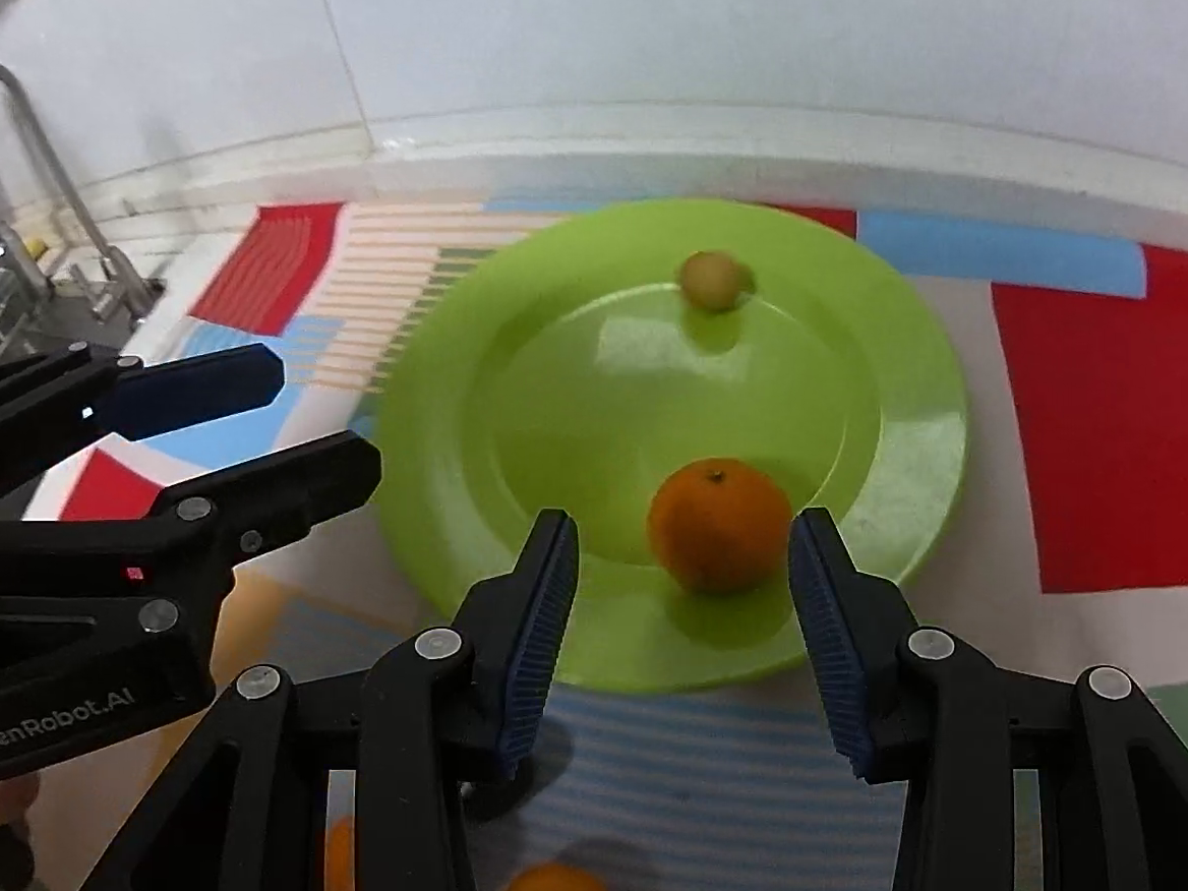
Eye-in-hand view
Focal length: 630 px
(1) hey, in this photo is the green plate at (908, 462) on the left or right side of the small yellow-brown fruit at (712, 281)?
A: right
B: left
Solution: A: right
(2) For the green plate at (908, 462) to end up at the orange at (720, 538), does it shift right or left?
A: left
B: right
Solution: A: left
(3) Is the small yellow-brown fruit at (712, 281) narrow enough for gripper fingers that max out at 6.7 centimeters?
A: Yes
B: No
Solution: A: Yes
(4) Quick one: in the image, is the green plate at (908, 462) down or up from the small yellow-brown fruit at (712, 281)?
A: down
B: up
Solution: A: down
